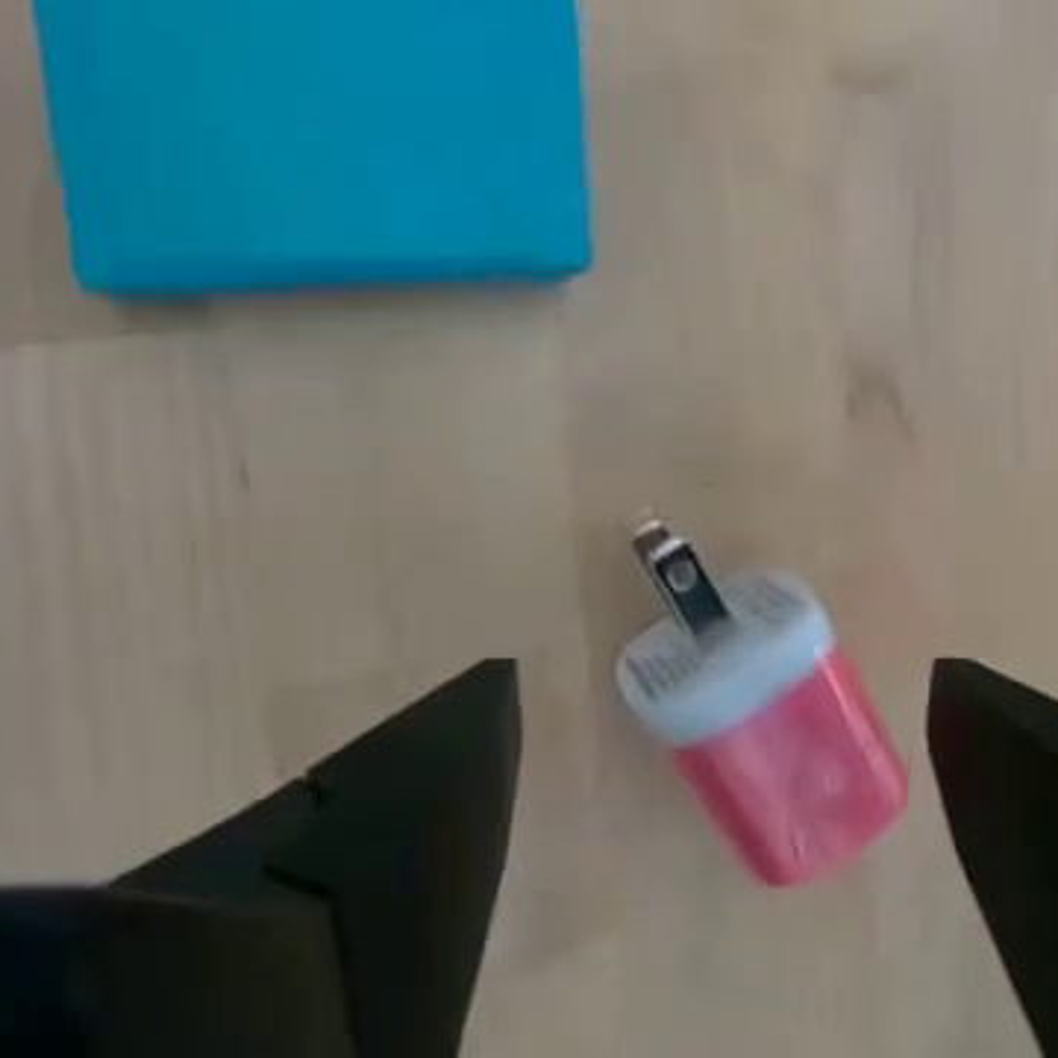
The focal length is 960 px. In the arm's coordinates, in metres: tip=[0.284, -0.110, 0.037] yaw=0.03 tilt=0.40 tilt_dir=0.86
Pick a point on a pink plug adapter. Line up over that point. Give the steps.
Pink plug adapter: at (759, 730)
Where the gripper would land: (657, 664)
Error right in the picture ≈ 0.012 m
Error up in the picture ≈ -0.007 m
Picture right, in the arm's axes = (cos(yaw), sin(yaw)) = (cos(0.03), sin(0.03)) = (1.000, 0.030)
Picture up, in the arm's axes = (-sin(yaw), cos(yaw)) = (-0.030, 1.000)
Move = error right × picture right + error up × picture up = 0.012 × (1.000, 0.030) + (-0.007) × (-0.030, 1.000) = (0.012, -0.007) m
Goal = tip + move = (0.284, -0.110) + (0.012, -0.007) = (0.296, -0.117) m
Distance to move = √(0.012² + (-0.007)²) = 0.014 m
Already lined up (within 0.02 m)? 0.014 < 0.02, so yes
